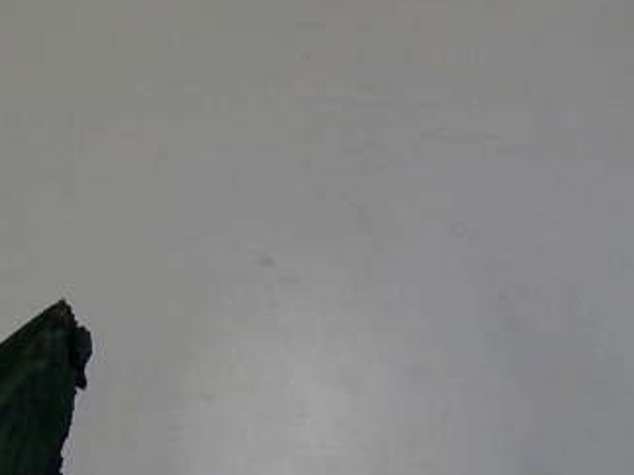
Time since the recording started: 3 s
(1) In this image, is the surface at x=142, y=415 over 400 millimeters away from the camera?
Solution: No.
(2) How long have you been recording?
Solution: 3 seconds
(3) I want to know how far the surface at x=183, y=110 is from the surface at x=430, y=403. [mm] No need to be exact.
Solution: Approximately 202 millimeters.
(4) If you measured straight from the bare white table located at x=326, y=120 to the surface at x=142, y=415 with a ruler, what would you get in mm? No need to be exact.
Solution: Approximately 185 millimeters.
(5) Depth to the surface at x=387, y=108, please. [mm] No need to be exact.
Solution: Approximately 380 millimeters.
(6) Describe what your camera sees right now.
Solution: A plain greyish-white surface with a few faint marks fills the view, and a dark, rough-edged pointed object pokes in at the lower left.
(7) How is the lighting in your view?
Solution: It is fairly dim, with a soft brighter patch near the bottom centre.
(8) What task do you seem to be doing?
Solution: No clear task can be made out.
